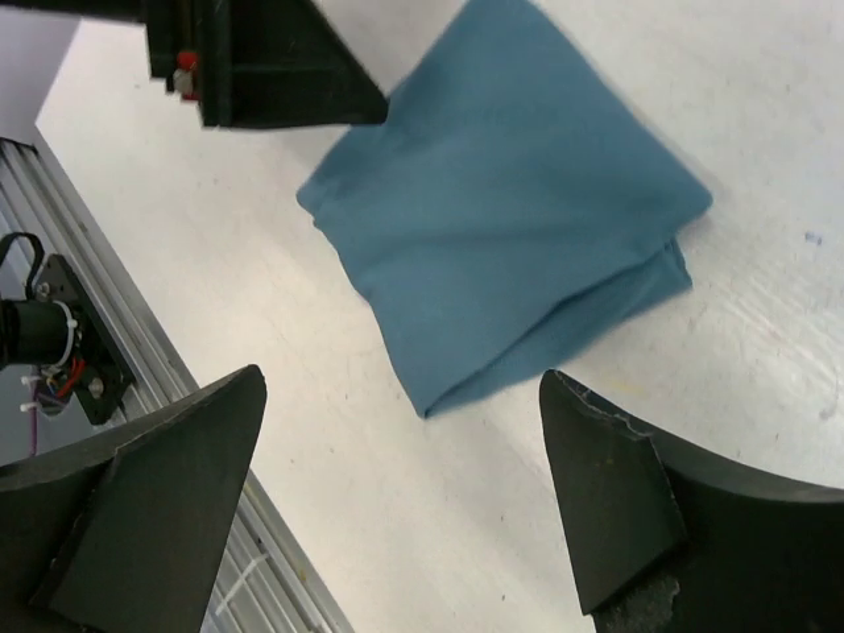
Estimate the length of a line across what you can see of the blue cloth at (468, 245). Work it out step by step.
True span ≈ 18.7 cm
Opposite edges: (380, 327), (621, 105)
Apparent span = √((621 - 380)² + (327 - 105)²) = 328 px
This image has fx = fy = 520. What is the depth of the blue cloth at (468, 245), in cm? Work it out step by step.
Depth = focal length × true span / apparent span = 520 × 18.7 / 328 = 29.6 cm
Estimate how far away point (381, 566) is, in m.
0.328
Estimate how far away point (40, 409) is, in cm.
55.2
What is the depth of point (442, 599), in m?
0.305
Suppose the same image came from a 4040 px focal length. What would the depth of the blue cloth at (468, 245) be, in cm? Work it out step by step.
Depth = focal length × true span / apparent span = 4040 × 18.7 / 328 = 230.3 cm
